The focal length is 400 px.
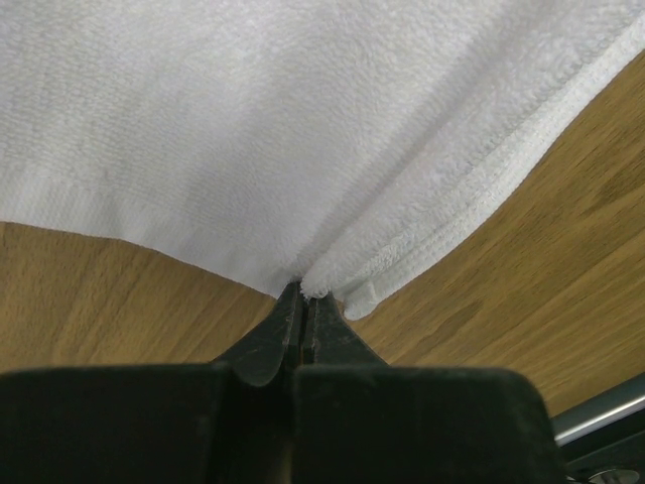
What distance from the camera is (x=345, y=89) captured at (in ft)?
0.356

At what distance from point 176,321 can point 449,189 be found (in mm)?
119

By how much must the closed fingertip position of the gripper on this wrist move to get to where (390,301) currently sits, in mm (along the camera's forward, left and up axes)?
(8, -32, -5)

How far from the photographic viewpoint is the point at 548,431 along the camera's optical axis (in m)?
0.031

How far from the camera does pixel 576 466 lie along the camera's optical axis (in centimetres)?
23.9

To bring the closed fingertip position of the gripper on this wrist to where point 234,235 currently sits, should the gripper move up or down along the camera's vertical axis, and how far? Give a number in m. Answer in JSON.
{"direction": "up", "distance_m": 0.020}

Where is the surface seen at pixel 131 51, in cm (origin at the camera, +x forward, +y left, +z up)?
(10.1, 5.0, 5.1)

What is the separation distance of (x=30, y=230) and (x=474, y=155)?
150 millimetres

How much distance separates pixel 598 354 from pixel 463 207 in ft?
0.368

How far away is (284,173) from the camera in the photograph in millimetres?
124

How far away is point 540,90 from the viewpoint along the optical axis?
105 mm

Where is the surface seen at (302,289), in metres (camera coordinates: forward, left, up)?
(0.136, 0.008, -0.014)

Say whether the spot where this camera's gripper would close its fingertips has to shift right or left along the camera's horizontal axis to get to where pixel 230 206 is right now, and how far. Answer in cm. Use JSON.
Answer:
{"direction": "left", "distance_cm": 2.6}

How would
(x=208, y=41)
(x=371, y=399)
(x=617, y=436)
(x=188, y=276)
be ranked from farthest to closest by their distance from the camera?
(x=617, y=436), (x=188, y=276), (x=208, y=41), (x=371, y=399)

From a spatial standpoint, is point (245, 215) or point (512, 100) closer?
point (512, 100)

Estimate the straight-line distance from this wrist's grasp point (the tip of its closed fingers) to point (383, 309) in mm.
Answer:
32

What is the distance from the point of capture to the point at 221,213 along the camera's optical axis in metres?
0.131

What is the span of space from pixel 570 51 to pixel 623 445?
22.9 cm

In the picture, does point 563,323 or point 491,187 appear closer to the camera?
point 491,187

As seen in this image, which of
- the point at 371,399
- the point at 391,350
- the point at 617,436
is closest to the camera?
the point at 371,399

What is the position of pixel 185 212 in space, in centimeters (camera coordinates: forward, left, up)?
(13.1, 4.6, 1.2)

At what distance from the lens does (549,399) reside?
200 millimetres

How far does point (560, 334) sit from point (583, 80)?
0.110 m

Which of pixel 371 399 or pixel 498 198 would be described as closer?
pixel 371 399

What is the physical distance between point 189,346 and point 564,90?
167 millimetres

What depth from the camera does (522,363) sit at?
18.2cm

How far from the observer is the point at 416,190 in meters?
0.124
